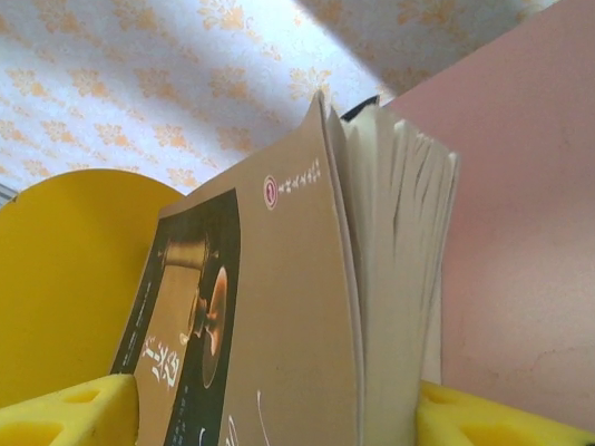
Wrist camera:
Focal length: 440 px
Q1. How far to the left or right of where the gripper is pointing is the pink board at column 534, row 191 in cm? Number only. Count left as positive.
A1. -9.0

Q2. how far forward must the claw go to be level with the pink board at column 534, row 191
(Unit: cm) Number only.
A2. 6.6

Q3. For the gripper to line up with the pink board at column 534, row 191, what vertical move in the gripper's frame is needed in cm? Number only. Count up as positive.
A3. 2.2

